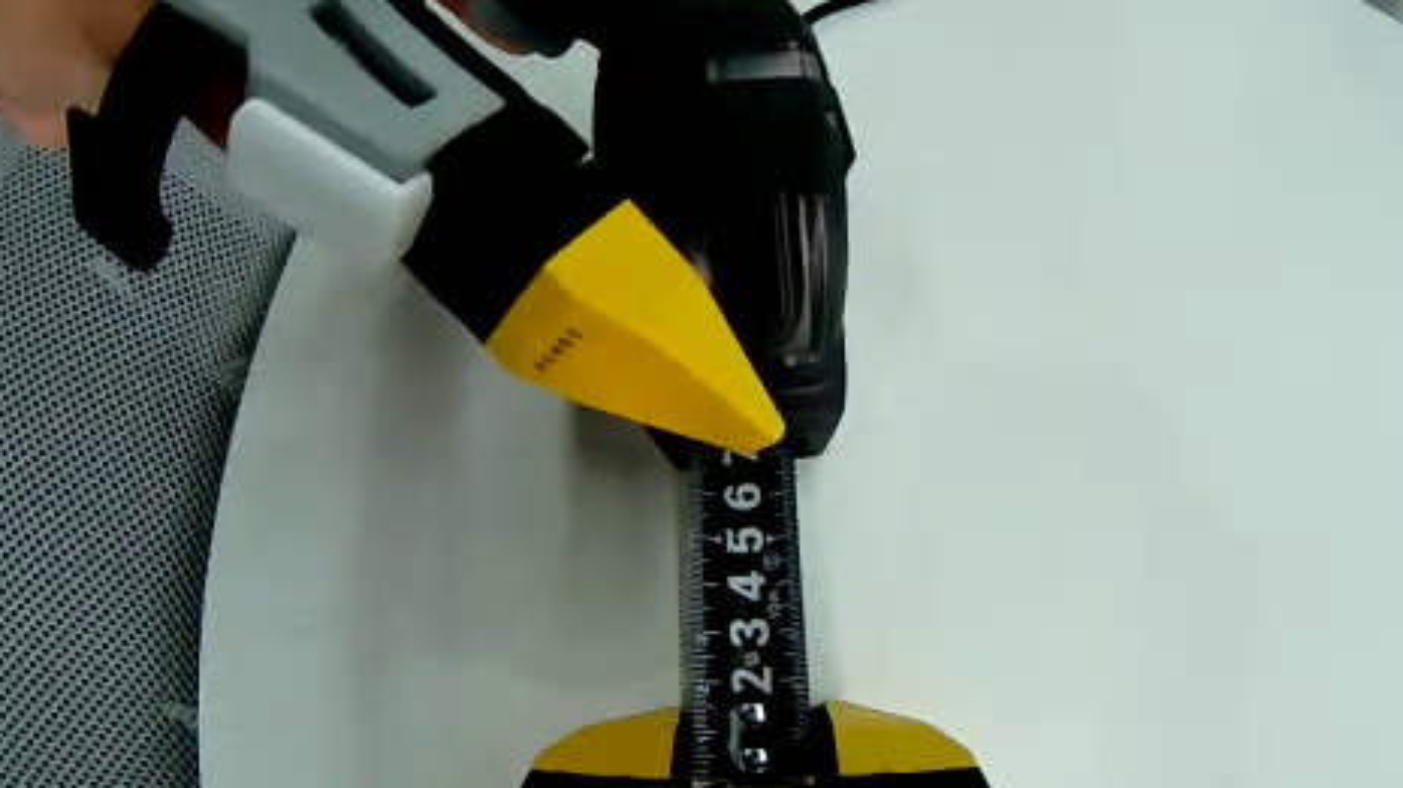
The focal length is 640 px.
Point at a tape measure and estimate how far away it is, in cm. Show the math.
Position in the image: (746, 680)
Endpoints: (686, 620), (804, 620)
Size in the image = 804 - 686 = 118 px
Physical size ≈ 2.3 cm
Distance = focal length · physical size / size in the image = 640 · 2.3 / 118 = 12.5 cm
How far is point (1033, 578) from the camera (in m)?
0.134
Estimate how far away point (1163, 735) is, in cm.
11.3
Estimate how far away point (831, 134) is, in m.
0.098
